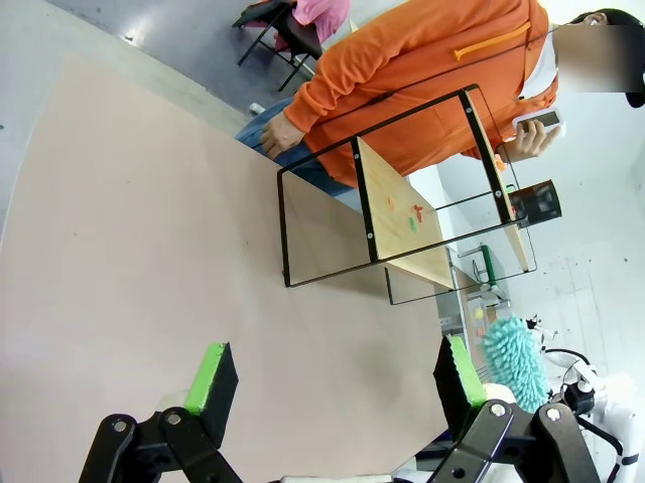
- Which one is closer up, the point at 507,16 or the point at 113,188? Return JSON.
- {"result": "point at 113,188"}
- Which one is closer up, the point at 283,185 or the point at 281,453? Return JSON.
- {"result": "point at 281,453"}
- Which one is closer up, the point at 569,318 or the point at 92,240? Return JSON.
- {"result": "point at 92,240"}
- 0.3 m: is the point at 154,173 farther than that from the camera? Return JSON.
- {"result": true}
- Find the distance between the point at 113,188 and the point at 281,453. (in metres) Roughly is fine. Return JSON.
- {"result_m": 0.40}
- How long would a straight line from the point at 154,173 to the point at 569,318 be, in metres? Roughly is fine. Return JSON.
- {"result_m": 4.06}
